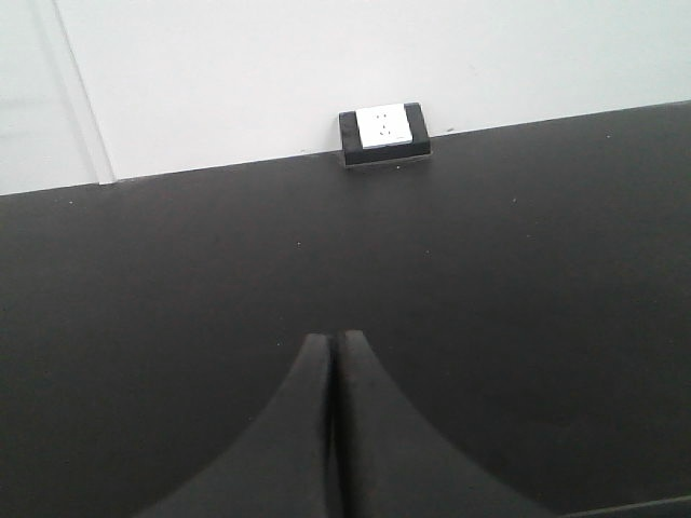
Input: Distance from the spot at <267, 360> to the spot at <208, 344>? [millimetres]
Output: 67 millimetres
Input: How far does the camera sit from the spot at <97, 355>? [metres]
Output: 0.519 metres
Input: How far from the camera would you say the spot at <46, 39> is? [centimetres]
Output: 85.1 centimetres
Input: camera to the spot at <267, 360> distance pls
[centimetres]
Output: 48.3 centimetres
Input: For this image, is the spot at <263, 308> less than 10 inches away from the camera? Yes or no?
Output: no
